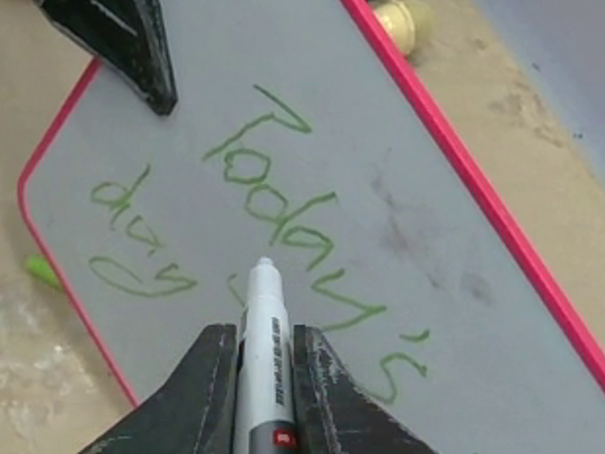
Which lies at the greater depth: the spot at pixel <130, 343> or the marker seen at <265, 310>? the spot at pixel <130, 343>
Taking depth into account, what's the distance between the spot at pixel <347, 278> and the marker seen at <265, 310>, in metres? about 0.172 metres
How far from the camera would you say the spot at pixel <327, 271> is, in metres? about 0.328 metres
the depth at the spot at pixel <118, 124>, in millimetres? about 385 millimetres
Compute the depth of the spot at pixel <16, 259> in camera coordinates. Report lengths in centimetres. about 51.6 centimetres
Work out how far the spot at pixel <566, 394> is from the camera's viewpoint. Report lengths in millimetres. about 279 millimetres
